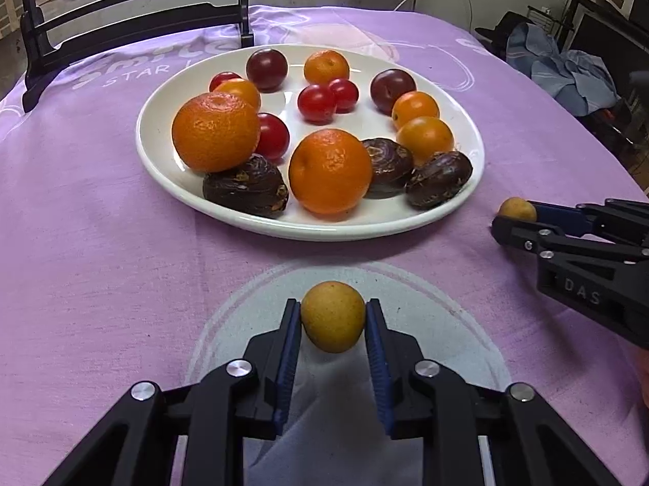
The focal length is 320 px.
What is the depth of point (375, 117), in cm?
25.8
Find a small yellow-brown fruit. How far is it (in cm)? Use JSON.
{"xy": [331, 305], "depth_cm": 11.2}
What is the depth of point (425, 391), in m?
0.07
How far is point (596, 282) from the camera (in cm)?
9.4
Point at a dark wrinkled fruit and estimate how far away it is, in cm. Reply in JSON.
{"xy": [254, 189], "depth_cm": 15.0}
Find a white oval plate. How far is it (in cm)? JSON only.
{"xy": [314, 228], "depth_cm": 13.6}
